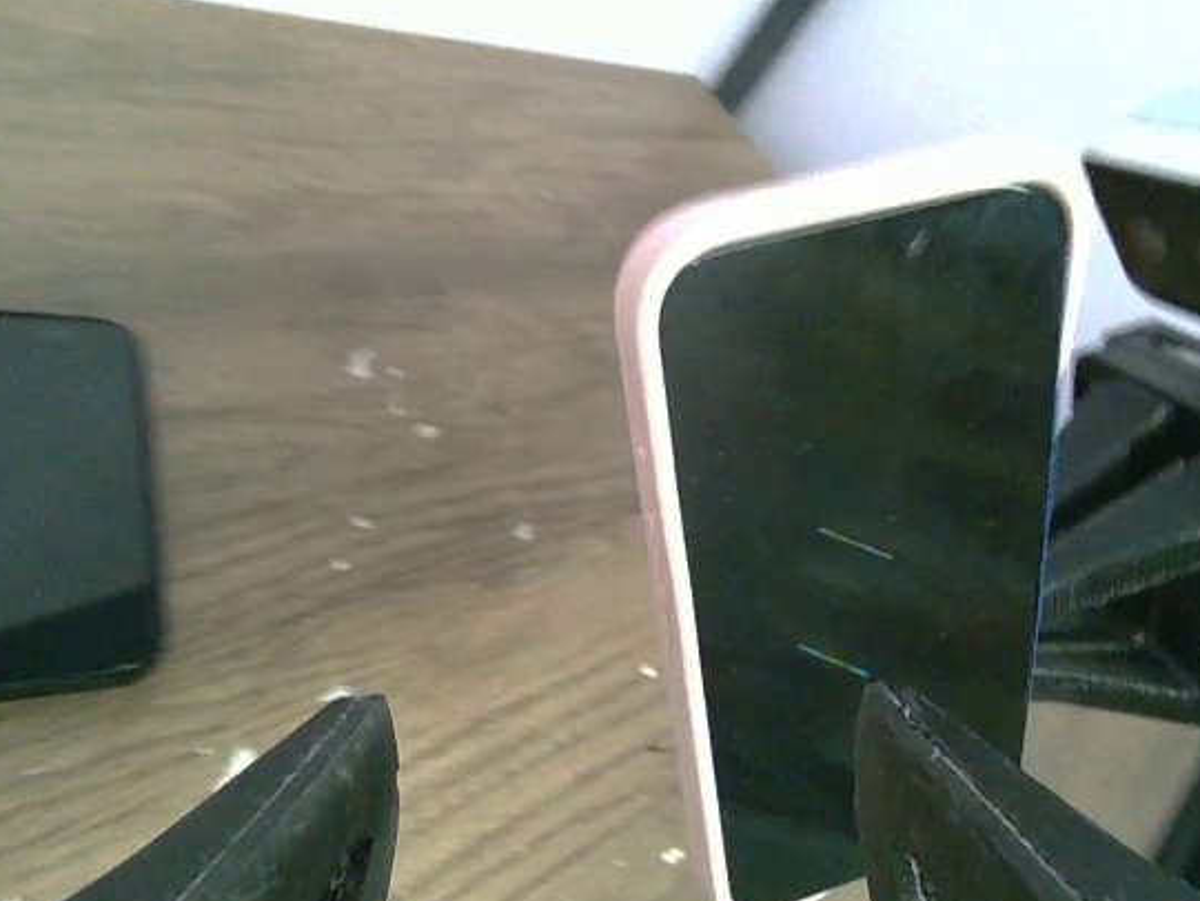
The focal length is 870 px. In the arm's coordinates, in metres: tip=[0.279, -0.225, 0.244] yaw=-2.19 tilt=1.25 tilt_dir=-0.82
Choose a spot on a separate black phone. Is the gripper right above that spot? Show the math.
Separate black phone: at (27, 500)
Where the gripper would land: below the image
Gap right in the image ≈ -0.108 m
Gap up in the image ≈ 0.145 m
Image right, in the arm's axes = (cos(yaw), sin(yaw)) = (cos(-2.19), sin(-2.19)) = (-0.580, -0.814)
Image up, in the arm's axes = (-sin(yaw), cos(yaw)) = (0.814, -0.580)
Move = gap right × image right + gap up × image up = -0.108 × (-0.580, -0.814) + 0.145 × (0.814, -0.580) = (0.181, 0.004) m
New position = tip + move = (0.279, -0.225) + (0.181, 0.004) = (0.460, -0.221) m
Distance to move = √(0.181² + 0.004²) = 0.181 m
Lined up (within 0.02 m)? 0.181 ≥ 0.02, so no
